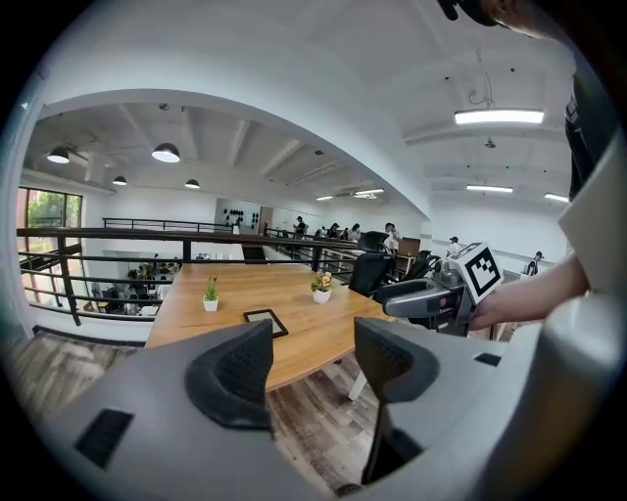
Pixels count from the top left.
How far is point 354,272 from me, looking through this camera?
Around 104 centimetres.
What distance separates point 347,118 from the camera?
That's 160 centimetres.
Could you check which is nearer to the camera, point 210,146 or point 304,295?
It's point 304,295.
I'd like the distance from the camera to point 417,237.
That's 452 centimetres.
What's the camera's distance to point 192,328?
Maybe 35 centimetres.
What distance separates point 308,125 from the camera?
It's 129 centimetres away.
